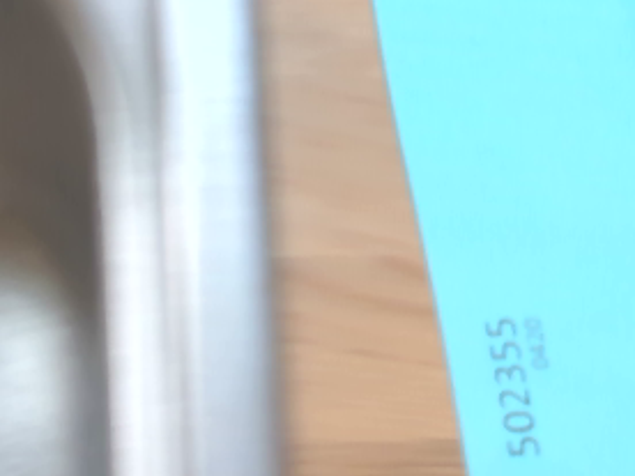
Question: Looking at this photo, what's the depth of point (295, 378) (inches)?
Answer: It's about 13.9 in away.

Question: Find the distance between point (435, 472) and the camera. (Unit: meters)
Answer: 0.349 m, roughly.

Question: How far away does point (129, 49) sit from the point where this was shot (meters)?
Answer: Roughly 0.373 m from the viewpoint.

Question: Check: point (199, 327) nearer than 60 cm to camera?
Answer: yes

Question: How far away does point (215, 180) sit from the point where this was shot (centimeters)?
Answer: The depth is 36.0 cm.

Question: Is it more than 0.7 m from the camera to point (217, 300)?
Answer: no

